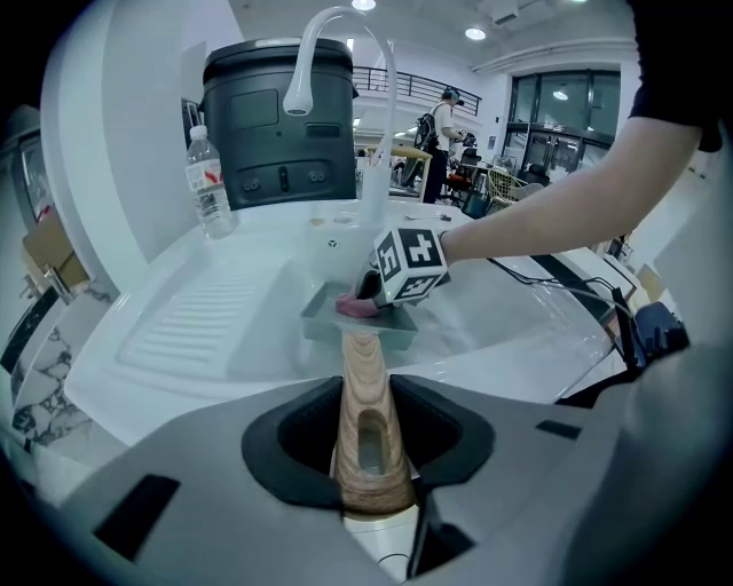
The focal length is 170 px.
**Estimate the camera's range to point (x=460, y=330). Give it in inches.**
11.7 inches

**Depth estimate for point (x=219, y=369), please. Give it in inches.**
5.1 inches

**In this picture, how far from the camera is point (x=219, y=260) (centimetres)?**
30.9 centimetres

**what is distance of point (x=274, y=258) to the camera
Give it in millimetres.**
339 millimetres

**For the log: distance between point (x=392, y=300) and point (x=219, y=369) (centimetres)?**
21.3 centimetres

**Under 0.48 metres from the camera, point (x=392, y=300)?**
yep

